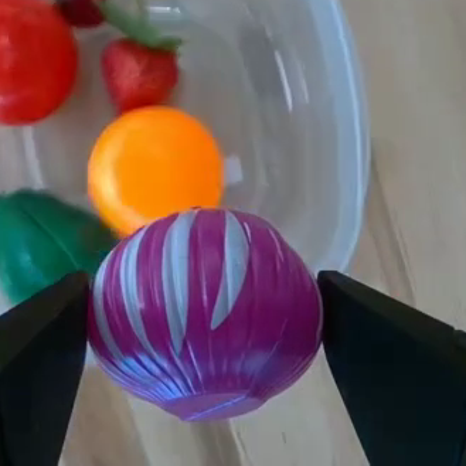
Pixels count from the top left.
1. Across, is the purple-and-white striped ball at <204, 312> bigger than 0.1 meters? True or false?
False.
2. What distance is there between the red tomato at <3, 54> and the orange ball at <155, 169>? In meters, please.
The distance is about 0.07 meters.
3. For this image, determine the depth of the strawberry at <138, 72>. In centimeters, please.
Looks like 19 centimeters.
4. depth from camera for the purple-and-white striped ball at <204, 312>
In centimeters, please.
Estimated at 8 centimeters.
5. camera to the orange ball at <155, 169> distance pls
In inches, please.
Close to 7 inches.
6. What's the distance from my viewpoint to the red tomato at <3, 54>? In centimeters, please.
Close to 17 centimeters.
